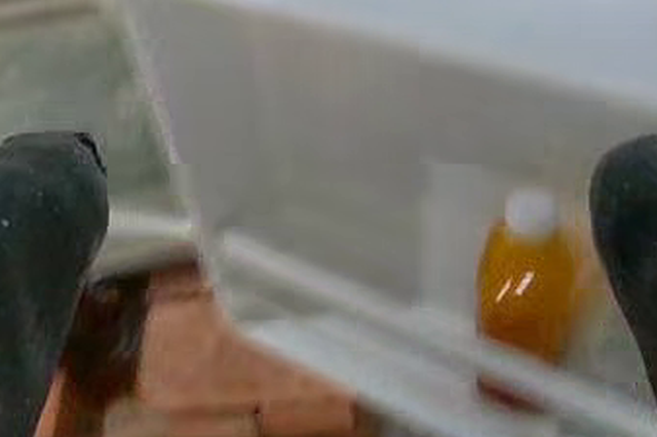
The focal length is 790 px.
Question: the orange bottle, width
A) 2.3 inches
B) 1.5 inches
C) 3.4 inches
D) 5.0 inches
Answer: A

